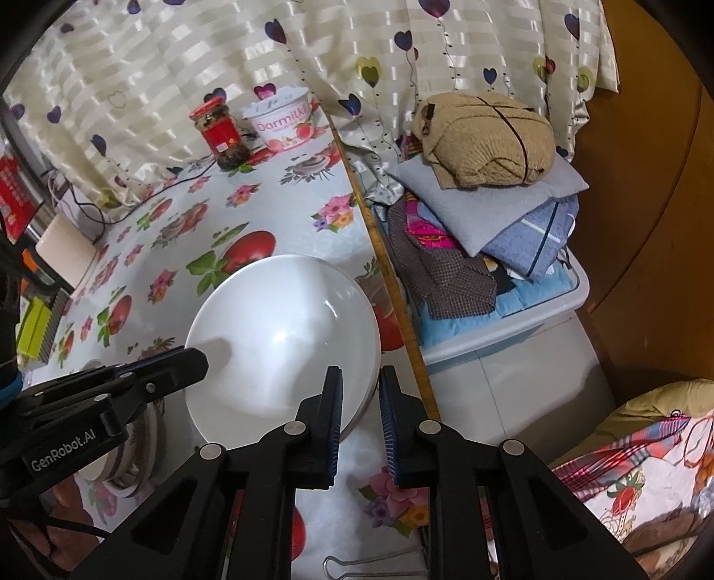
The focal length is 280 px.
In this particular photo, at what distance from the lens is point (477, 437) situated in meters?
0.70

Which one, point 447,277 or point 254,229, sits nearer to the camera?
point 254,229

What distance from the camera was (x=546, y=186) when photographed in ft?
1.38

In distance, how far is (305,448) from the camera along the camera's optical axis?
72mm

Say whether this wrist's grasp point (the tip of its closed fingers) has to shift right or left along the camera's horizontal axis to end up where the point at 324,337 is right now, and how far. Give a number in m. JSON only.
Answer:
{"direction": "left", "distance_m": 0.020}

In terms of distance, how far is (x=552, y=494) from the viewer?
4.4 cm

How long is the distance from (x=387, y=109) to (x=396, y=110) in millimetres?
22

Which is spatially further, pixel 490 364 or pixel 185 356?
pixel 490 364

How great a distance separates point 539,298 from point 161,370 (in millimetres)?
615

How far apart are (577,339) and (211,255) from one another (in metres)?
1.08

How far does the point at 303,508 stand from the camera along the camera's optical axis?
5.51 inches

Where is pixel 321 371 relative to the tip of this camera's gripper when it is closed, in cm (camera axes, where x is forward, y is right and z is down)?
(3.3, -2.2, 0.5)

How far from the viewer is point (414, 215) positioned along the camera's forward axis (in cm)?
54.7

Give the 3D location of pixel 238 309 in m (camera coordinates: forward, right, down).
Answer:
(0.160, -0.073, 0.004)

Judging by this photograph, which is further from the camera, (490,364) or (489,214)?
(490,364)

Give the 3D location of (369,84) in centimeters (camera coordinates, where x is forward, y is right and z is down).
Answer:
(43.9, 2.8, -45.5)

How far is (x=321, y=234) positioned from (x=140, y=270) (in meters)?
0.31

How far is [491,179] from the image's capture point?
38.7 centimetres

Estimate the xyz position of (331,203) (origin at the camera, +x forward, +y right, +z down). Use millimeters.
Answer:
(281, -26, -108)

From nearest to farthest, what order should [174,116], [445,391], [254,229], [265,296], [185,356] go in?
1. [185,356]
2. [265,296]
3. [254,229]
4. [174,116]
5. [445,391]

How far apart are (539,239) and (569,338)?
0.58 metres

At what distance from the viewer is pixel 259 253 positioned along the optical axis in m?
0.27

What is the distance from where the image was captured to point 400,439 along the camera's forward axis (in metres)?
0.08

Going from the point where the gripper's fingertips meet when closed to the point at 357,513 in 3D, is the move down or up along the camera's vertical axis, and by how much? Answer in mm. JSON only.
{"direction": "down", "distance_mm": 93}

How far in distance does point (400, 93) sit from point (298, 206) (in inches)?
15.11

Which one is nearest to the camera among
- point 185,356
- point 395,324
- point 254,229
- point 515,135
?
point 185,356

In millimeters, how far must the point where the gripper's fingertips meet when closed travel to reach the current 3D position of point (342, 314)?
39
